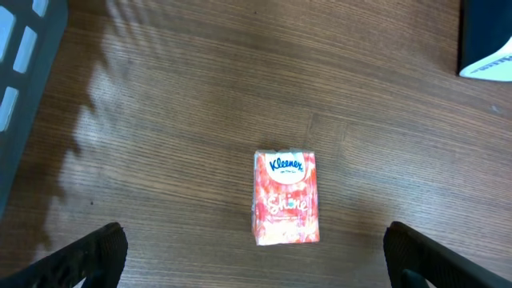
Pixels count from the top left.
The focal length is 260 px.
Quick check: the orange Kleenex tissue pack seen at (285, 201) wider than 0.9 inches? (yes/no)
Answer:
Yes.
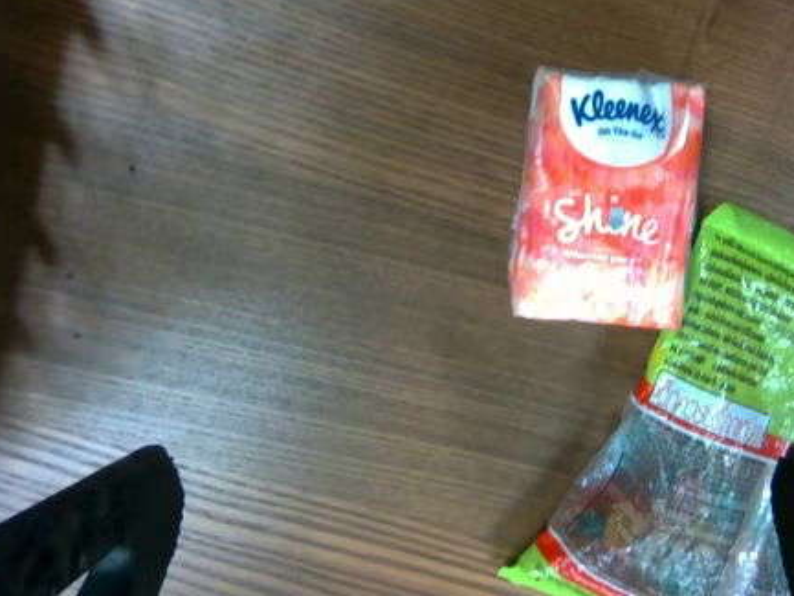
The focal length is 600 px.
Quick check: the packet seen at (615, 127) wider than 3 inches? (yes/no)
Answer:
No.
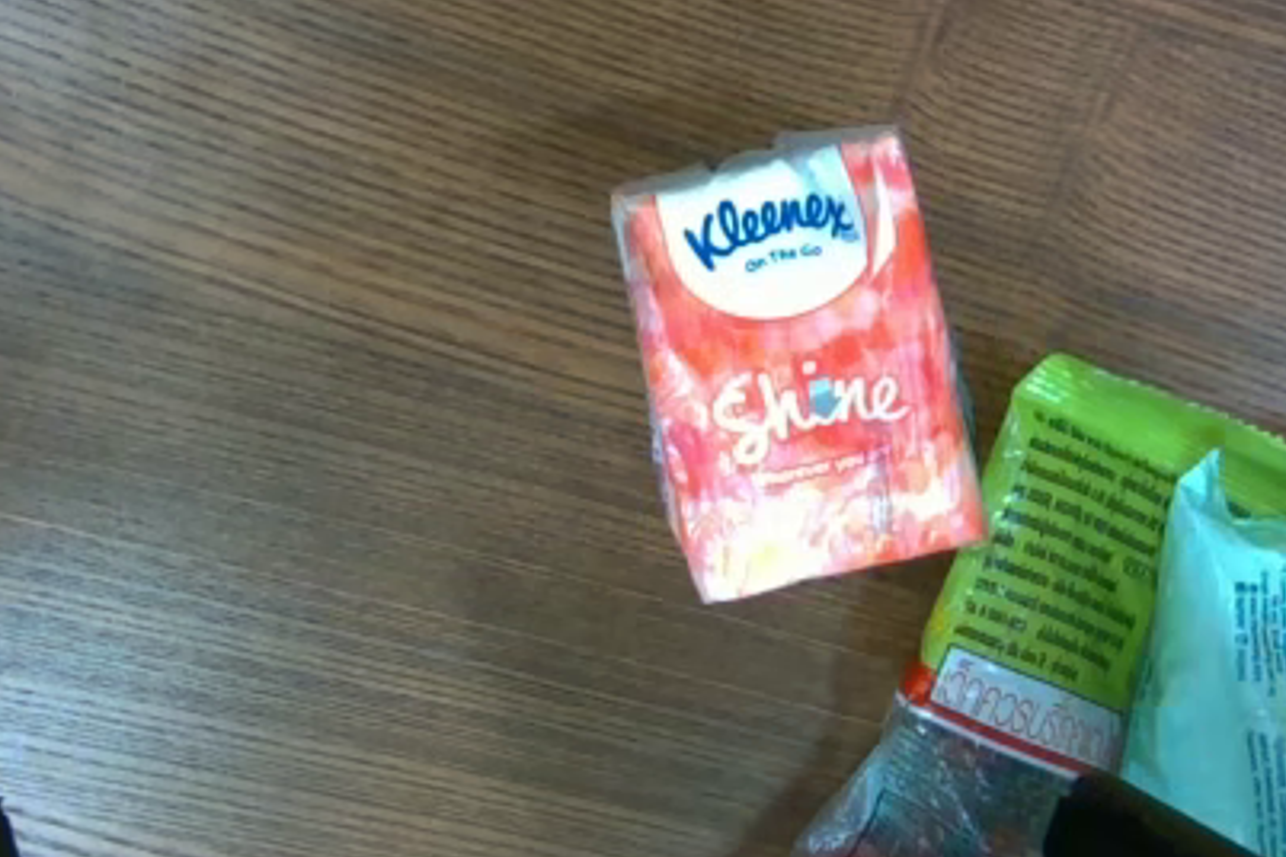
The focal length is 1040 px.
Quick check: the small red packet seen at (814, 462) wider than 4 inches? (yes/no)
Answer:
No.
